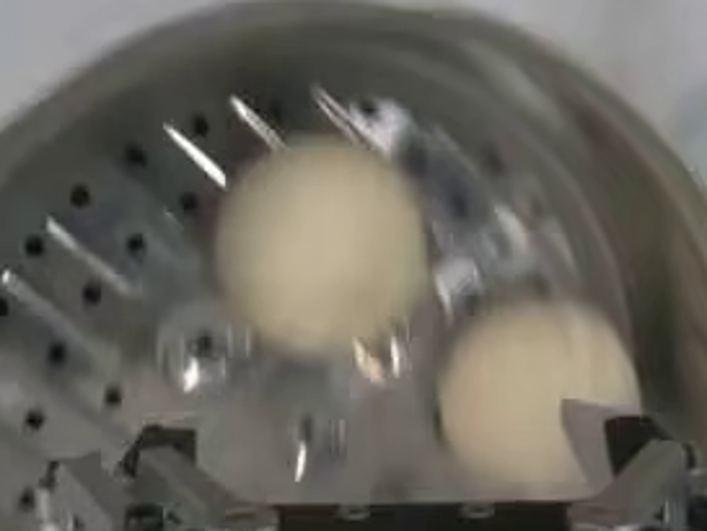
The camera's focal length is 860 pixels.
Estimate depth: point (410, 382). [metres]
0.335
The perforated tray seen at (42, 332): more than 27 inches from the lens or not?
No
